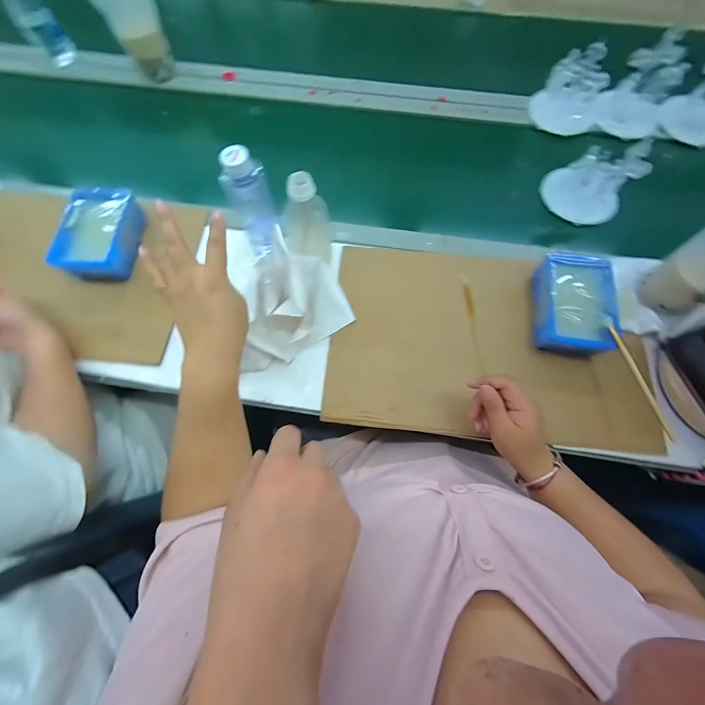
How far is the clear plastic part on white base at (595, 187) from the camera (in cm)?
49.2
